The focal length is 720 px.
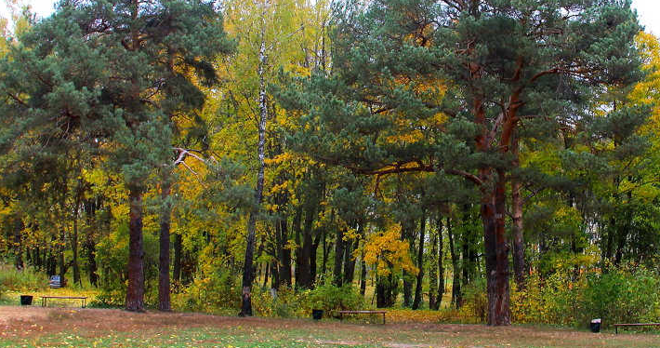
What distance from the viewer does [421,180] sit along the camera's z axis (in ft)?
66.7

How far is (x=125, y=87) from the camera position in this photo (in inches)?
813

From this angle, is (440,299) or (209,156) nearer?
(209,156)

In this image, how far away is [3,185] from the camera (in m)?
20.5

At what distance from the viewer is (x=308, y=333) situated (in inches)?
661

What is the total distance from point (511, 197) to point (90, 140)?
489 inches

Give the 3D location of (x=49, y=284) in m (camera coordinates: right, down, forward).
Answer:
(-11.95, 4.69, 32.92)

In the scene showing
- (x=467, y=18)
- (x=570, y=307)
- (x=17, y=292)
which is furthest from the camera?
(x=17, y=292)

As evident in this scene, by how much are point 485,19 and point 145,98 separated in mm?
10131

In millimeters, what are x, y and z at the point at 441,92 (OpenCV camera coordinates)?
(2965, -2172, 19073)

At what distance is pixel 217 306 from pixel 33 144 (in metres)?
8.29

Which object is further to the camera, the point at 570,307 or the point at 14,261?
the point at 14,261

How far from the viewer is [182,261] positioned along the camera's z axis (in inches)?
1334

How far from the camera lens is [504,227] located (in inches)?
781

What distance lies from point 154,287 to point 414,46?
14.4 m

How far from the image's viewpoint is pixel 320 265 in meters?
39.4

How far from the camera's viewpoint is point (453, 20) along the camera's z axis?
19502 millimetres

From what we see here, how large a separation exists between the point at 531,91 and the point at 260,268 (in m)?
22.0

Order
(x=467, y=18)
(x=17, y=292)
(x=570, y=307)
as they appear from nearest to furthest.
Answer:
(x=467, y=18) → (x=570, y=307) → (x=17, y=292)

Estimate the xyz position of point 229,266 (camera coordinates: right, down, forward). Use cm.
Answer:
(-365, 338, 2739)

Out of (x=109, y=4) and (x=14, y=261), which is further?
(x=14, y=261)

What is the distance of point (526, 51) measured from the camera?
698 inches

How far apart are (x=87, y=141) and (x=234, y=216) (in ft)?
14.2
